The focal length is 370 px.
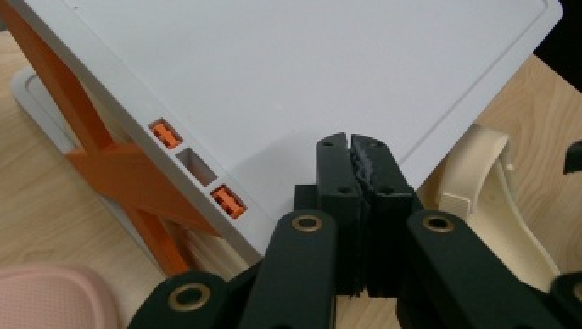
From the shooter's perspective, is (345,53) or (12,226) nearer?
(345,53)

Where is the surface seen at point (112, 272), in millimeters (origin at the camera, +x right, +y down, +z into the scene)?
(-114, 69, 243)

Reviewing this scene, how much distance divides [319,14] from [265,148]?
72 millimetres

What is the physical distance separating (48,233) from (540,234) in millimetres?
409

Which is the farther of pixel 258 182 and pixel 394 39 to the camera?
pixel 394 39

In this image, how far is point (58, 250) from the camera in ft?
0.79

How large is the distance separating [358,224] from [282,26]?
95mm

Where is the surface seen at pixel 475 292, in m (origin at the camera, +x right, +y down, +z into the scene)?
(0.027, 0.019, 0.053)

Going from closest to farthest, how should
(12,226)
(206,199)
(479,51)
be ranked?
1. (206,199)
2. (479,51)
3. (12,226)

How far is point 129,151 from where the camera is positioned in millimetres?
135

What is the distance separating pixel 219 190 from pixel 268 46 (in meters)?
0.06

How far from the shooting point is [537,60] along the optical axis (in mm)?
500

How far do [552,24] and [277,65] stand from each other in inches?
6.55

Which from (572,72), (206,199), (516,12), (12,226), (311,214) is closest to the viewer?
(311,214)

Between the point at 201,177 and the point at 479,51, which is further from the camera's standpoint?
the point at 479,51

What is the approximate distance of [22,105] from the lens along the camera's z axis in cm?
27.6

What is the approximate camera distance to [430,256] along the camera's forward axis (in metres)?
0.06

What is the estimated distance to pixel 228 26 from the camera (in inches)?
5.34

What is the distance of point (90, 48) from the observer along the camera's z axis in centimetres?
11.3

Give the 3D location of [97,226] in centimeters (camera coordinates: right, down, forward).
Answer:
(-12.9, 4.2, 25.4)

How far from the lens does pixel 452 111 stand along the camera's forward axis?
14.0 centimetres

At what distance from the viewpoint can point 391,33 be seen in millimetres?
158

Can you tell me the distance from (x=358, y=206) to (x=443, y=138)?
0.234 ft
